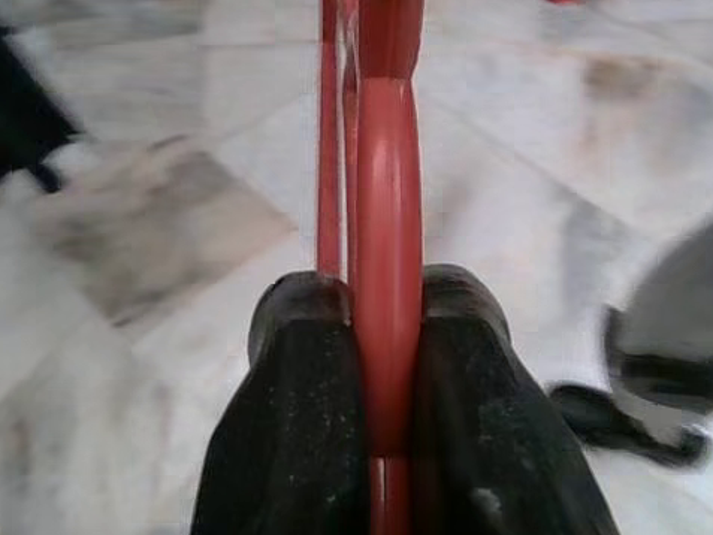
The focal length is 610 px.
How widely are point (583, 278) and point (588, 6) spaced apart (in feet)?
1.572

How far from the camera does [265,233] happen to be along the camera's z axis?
3.041 ft

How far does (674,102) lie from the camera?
93.3 centimetres

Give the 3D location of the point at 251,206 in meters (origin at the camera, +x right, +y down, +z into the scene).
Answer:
(-0.164, -0.095, 0.947)

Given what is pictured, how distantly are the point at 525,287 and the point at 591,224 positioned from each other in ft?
0.444

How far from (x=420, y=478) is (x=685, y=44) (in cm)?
109.5

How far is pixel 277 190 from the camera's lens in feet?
3.127

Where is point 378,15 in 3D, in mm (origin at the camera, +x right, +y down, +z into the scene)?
(3, -34, 81)

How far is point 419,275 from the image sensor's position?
0.260 feet

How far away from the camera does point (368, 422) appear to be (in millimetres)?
74

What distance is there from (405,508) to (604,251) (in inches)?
33.98

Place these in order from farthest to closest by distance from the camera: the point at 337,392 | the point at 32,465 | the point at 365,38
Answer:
1. the point at 32,465
2. the point at 365,38
3. the point at 337,392

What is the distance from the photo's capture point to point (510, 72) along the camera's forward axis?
98.4cm

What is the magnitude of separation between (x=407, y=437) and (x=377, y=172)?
3.4cm

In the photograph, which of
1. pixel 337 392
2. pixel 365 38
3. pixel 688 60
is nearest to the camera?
pixel 337 392

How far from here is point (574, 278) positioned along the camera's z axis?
85.2 cm

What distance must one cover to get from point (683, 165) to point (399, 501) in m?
0.966

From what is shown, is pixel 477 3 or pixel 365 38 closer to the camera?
pixel 365 38

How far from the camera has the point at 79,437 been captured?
0.849m

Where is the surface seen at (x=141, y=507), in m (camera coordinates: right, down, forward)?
(-0.288, 0.321, 0.805)

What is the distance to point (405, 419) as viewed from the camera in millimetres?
74

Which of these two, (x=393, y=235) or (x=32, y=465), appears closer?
(x=393, y=235)
